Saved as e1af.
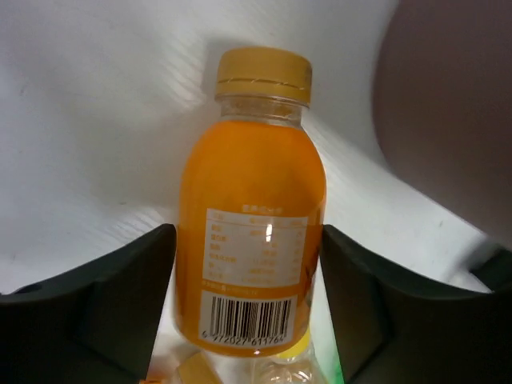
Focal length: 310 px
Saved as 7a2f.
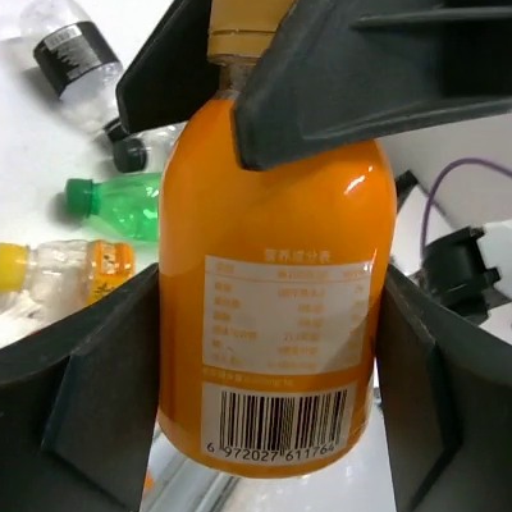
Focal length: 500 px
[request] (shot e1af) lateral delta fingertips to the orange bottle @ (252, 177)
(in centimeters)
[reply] right: 0.4
